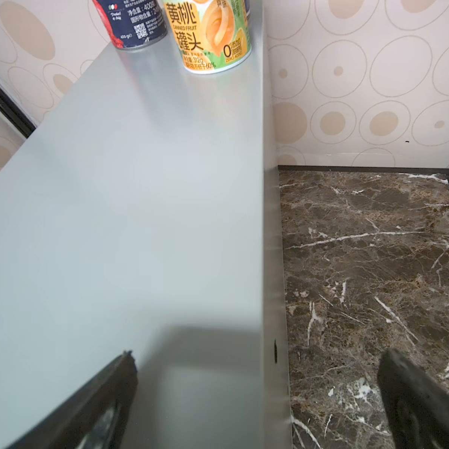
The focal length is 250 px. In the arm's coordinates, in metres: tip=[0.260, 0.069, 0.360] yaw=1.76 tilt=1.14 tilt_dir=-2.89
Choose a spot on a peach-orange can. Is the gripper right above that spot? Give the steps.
Peach-orange can: pixel (210, 25)
Spot straight below the gripper: (256, 365)
Offset right in the image ≈ -0.034 m
Offset up in the image ≈ 0.242 m
Image right, in the arm's axes = (cos(yaw), sin(yaw)) = (cos(1.76), sin(1.76)) = (-0.188, 0.982)
Image up, in the arm's axes = (-sin(yaw), cos(yaw)) = (-0.982, -0.188)
Move = offset right × image right + offset up × image up = -0.034 × (-0.188, 0.982) + 0.242 × (-0.982, -0.188) = (-0.231, -0.079) m
Target = tip + move = (0.260, 0.069) + (-0.231, -0.079) = (0.029, -0.010) m
Distance to move = √((-0.231)² + (-0.079)²) = 0.244 m
Lined up (within 0.02 m)? 0.244 ≥ 0.02, so no
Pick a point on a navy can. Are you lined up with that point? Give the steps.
Navy can: pixel (133, 19)
Spot straight below the gripper: (256, 365)
Offset right in the image ≈ -0.137 m
Offset up in the image ≈ 0.332 m
Image right, in the arm's axes = (cos(yaw), sin(yaw)) = (cos(1.76), sin(1.76)) = (-0.188, 0.982)
Image up, in the arm's axes = (-sin(yaw), cos(yaw)) = (-0.982, -0.188)
Move = offset right × image right + offset up × image up = -0.137 × (-0.188, 0.982) + 0.332 × (-0.982, -0.188) = (-0.300, -0.197) m
Target = tip + move = (0.260, 0.069) + (-0.300, -0.197) = (-0.040, -0.128) m
Distance to move = √((-0.300)² + (-0.197)²) = 0.359 m
Lined up (within 0.02 m)? 0.359 ≥ 0.02, so no
